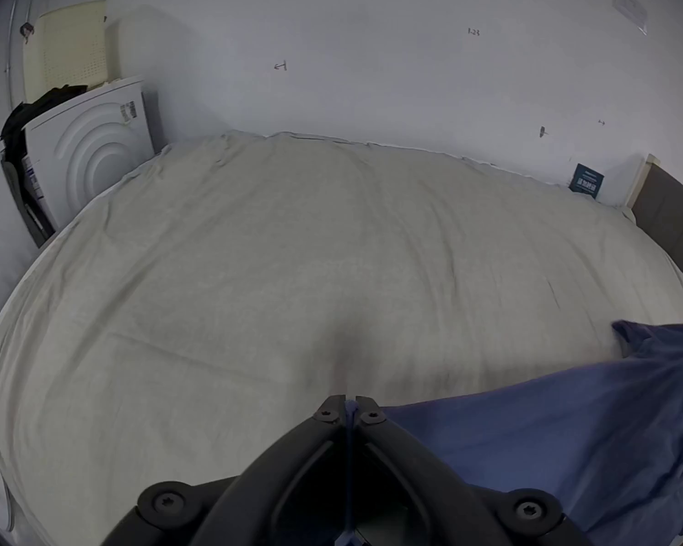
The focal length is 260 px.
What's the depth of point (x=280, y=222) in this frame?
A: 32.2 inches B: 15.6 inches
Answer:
B
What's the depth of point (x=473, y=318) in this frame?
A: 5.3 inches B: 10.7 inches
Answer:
B
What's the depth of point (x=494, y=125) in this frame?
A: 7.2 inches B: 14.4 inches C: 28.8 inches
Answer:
C
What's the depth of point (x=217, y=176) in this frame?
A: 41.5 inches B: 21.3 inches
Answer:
B
